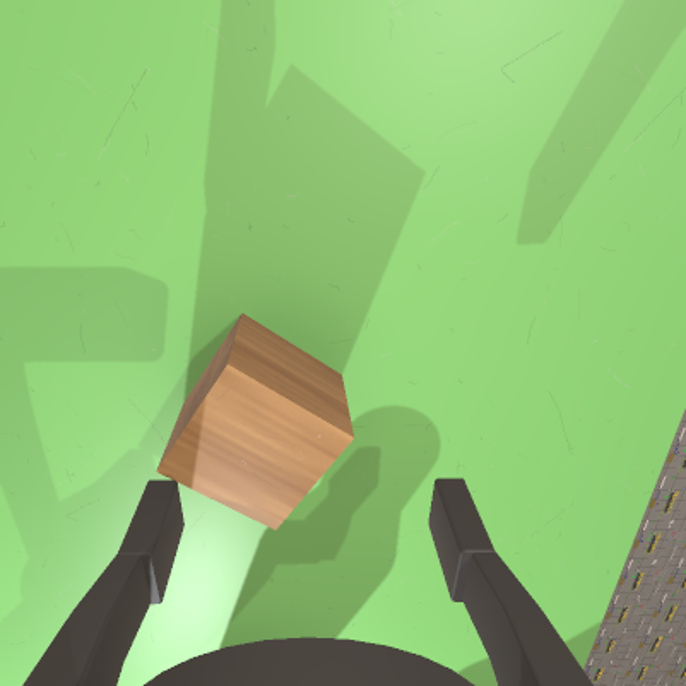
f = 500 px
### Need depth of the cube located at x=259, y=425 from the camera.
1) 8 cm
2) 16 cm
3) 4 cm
2) 16 cm

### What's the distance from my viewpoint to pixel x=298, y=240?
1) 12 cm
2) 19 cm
2) 19 cm

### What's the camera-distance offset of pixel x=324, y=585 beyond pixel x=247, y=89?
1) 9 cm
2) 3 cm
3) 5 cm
1) 9 cm

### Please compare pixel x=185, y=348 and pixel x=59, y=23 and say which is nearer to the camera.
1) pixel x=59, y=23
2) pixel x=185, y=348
1) pixel x=59, y=23

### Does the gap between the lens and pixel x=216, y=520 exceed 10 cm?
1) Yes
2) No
1) Yes

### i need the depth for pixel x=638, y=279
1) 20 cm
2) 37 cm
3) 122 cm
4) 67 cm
1) 20 cm

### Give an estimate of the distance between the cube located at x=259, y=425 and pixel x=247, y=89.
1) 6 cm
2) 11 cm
2) 11 cm

